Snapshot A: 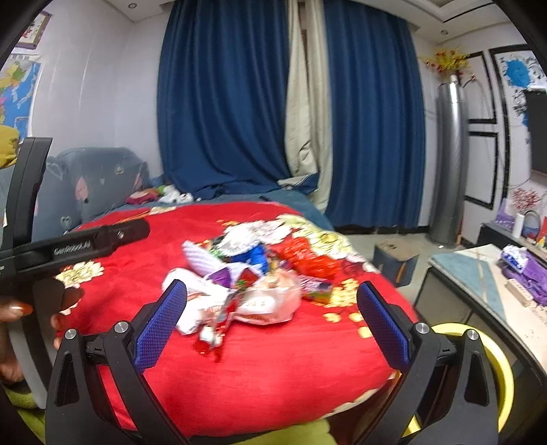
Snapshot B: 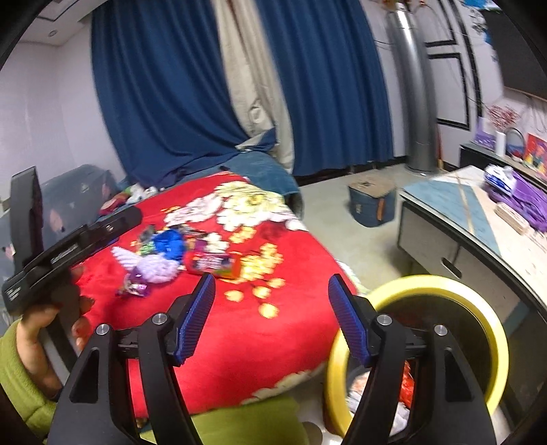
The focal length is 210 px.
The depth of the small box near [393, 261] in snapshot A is 113.0 centimeters.
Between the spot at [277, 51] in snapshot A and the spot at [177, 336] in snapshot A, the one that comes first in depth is the spot at [177, 336] in snapshot A.
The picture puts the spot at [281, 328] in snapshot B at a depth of 19.7 centimeters.
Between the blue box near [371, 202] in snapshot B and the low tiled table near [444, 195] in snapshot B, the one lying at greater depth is the blue box.
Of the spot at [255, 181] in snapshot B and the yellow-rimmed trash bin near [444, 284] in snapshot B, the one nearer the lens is the yellow-rimmed trash bin near [444, 284] in snapshot B.
